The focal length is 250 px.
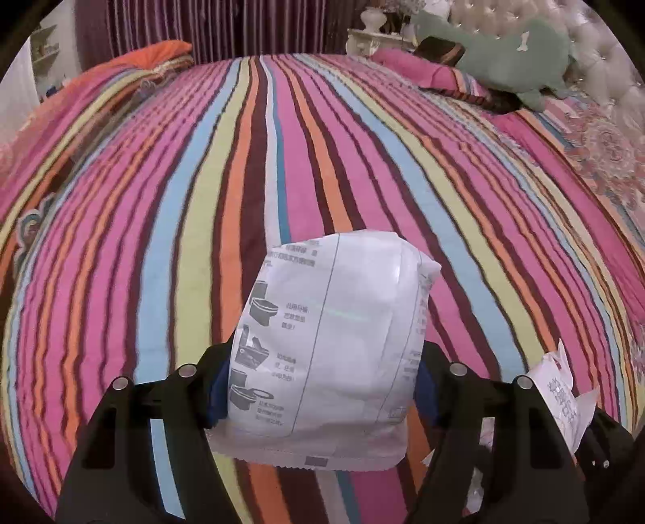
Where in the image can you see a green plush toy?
[512, 57]

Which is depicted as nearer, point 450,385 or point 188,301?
point 450,385

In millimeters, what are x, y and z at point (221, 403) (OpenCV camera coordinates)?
(-35, 50, 72)

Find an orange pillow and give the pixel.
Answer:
(157,55)

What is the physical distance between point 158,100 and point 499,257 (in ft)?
2.617

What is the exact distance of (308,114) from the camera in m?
0.359

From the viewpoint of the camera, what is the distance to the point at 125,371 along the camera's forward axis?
0.128 m

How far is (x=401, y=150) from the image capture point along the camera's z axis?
0.307 meters

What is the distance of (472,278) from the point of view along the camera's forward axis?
7.71 inches

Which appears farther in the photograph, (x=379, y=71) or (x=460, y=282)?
(x=379, y=71)

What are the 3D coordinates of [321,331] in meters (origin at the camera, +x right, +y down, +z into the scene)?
(0.000, 0.023, 0.079)

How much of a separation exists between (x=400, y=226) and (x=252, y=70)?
0.751 metres

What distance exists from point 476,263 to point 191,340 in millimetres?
253

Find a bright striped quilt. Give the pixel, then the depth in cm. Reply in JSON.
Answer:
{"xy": [282, 169], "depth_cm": 25.8}

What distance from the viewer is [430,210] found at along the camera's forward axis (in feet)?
0.791

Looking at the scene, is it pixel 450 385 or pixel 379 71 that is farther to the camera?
pixel 379 71

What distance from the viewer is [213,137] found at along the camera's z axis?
30.3cm

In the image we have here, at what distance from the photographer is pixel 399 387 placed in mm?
79

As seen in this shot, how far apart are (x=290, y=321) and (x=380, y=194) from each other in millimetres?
204

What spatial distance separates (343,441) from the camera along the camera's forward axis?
0.265 ft
